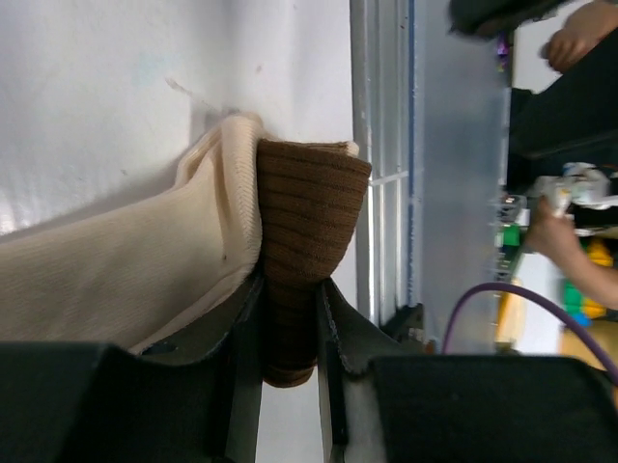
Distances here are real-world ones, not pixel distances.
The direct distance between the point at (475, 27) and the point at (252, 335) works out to 8 centimeters.
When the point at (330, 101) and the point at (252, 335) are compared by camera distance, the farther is the point at (330, 101).
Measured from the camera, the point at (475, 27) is 8 centimeters away.
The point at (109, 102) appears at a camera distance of 10 centimeters.
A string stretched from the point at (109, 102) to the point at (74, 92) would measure 1 centimeter.
